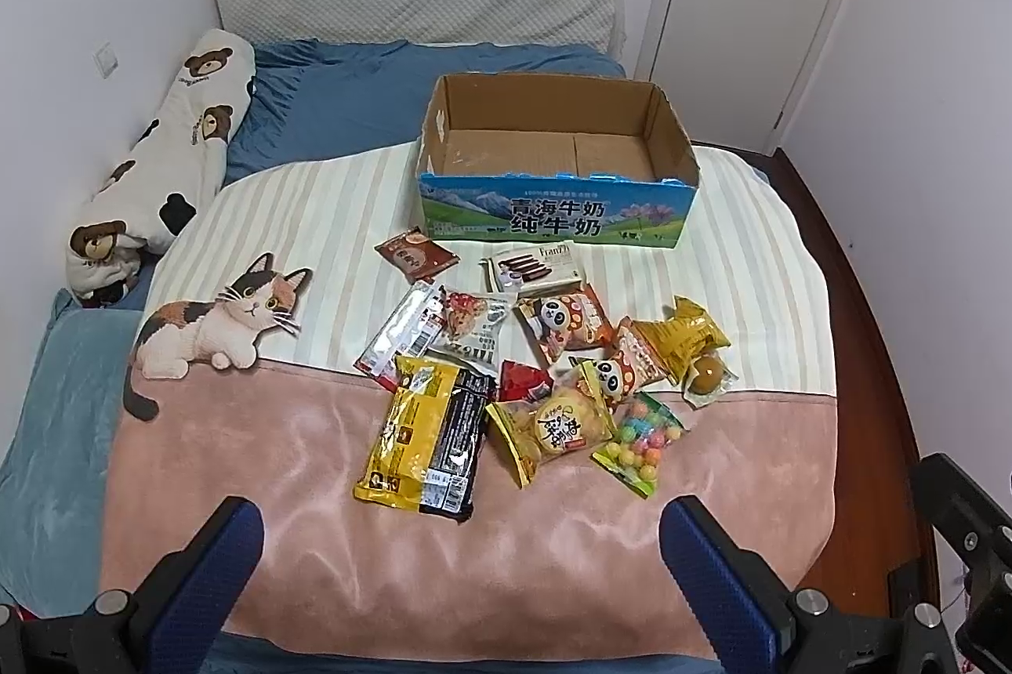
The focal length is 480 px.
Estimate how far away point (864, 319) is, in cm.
143.7
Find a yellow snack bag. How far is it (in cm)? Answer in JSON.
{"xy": [424, 457], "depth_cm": 44.7}
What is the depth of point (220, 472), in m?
0.453
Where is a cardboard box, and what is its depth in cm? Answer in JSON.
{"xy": [524, 157], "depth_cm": 66.7}
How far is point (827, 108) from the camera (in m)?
1.459
